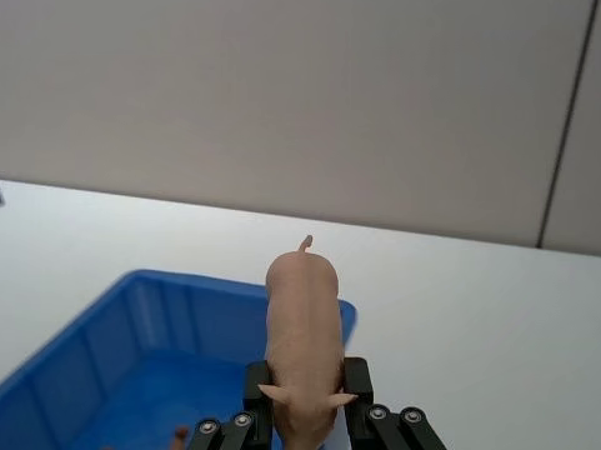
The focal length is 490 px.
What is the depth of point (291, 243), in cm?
54.9
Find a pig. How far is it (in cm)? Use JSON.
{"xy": [304, 355], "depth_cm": 15.7}
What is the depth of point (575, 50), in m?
0.429
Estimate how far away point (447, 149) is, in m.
0.511
